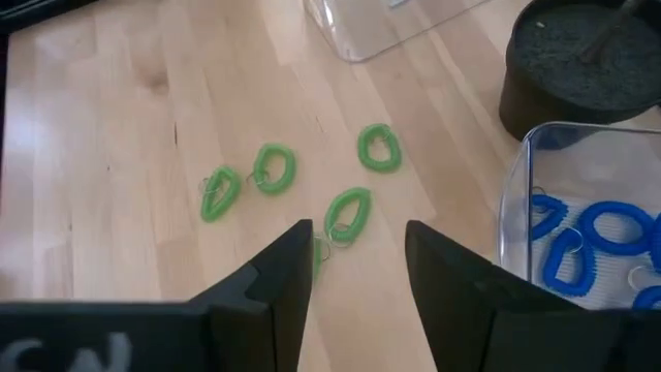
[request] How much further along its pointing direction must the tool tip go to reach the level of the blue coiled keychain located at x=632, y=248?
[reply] Close to 14.7cm.
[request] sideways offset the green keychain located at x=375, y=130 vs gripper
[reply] For the green keychain located at x=375, y=130: 3.7cm to the right.
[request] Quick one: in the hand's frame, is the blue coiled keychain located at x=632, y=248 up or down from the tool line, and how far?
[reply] In gripper coordinates, the vertical correction needed to align with the blue coiled keychain located at x=632, y=248 is 9.0cm down.
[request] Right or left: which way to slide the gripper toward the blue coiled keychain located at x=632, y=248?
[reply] It's right for the blue coiled keychain located at x=632, y=248.
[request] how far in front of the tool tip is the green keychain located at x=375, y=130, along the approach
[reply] 26.8cm forward.
